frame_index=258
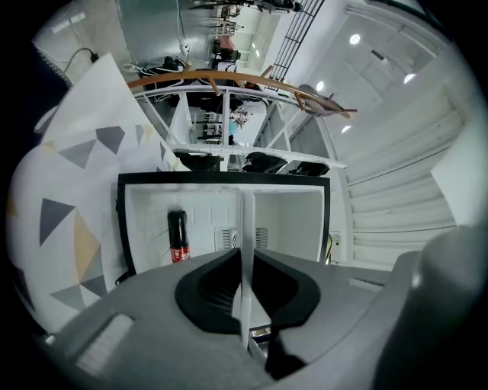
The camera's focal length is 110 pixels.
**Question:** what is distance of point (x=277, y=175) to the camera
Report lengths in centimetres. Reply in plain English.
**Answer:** In this image, the depth of point (x=277, y=175) is roughly 21.7 cm.

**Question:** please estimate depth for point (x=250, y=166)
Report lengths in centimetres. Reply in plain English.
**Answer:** By my estimate, point (x=250, y=166) is 72.7 cm from the camera.

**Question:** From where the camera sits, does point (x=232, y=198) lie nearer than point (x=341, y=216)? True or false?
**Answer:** true

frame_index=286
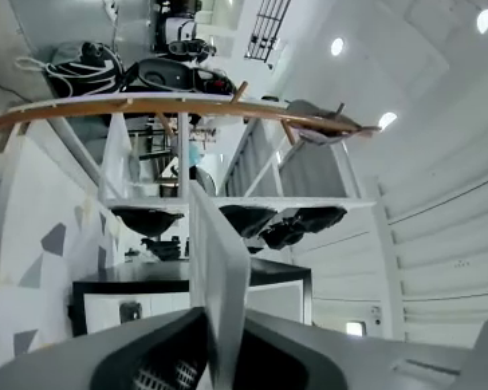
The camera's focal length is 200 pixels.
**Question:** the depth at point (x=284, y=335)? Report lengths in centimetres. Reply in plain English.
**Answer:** The depth of point (x=284, y=335) is 7.2 cm.

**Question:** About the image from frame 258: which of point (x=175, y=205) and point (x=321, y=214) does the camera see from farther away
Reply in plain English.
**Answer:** Comparing point (x=175, y=205) with point (x=321, y=214), the object at greater depth is point (x=175, y=205).

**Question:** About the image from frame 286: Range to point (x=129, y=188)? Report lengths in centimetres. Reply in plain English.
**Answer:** Point (x=129, y=188) lies at roughly 115.0 cm from the camera.

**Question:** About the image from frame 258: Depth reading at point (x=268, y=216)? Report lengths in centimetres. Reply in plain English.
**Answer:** The camera sees point (x=268, y=216) at a depth of 43.2 cm.

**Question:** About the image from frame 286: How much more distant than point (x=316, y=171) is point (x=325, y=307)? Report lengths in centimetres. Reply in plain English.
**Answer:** Measured from the camera, point (x=325, y=307) sits behind point (x=316, y=171) by 125.3 cm.

